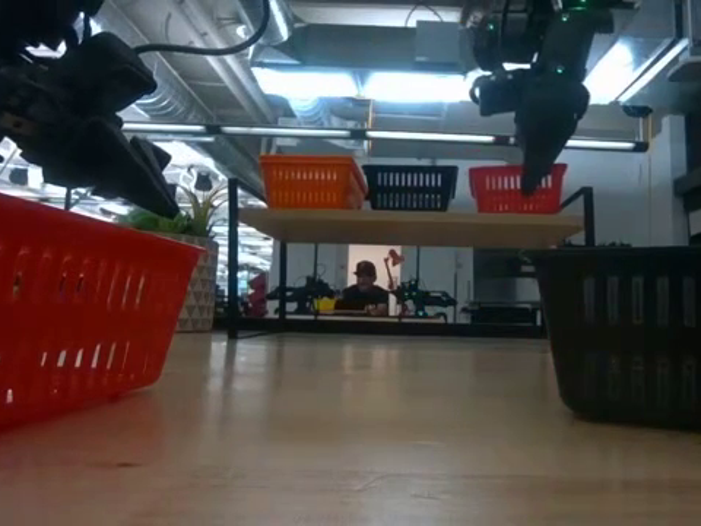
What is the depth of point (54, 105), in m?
0.350
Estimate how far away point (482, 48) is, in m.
0.575
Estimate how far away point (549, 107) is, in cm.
48.4
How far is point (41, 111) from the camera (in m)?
0.346
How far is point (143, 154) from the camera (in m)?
0.396
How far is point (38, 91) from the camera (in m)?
0.314
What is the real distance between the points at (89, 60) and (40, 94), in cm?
5.2
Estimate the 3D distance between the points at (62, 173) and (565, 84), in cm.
42.7
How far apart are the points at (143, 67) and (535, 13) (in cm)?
42.6
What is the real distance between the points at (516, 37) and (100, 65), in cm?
41.8
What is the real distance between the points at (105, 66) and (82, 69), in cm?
1.7
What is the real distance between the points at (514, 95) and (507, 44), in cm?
7.5
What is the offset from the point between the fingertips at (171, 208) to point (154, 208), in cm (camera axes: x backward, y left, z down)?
1.0, 0.8, 0.1
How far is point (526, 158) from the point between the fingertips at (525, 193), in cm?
4.0
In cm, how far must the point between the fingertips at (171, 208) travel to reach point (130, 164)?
4.2
